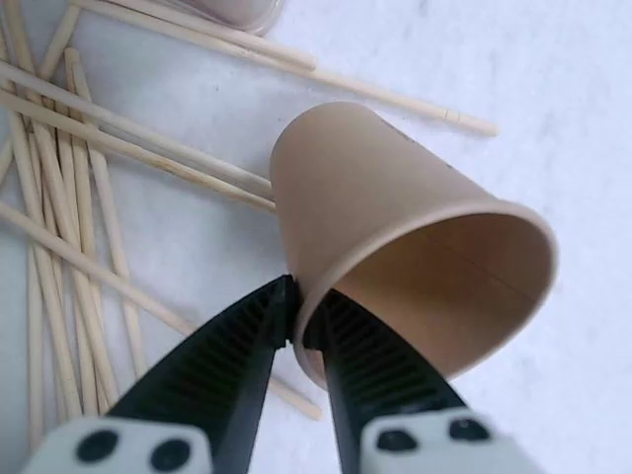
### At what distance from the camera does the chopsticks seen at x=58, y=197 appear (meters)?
0.192 meters

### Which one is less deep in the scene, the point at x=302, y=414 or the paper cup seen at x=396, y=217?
The paper cup seen at x=396, y=217

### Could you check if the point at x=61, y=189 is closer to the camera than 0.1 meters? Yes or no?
No

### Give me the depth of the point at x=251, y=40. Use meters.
0.198 meters

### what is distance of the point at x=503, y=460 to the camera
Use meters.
0.070 meters

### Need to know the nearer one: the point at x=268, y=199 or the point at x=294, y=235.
The point at x=294, y=235

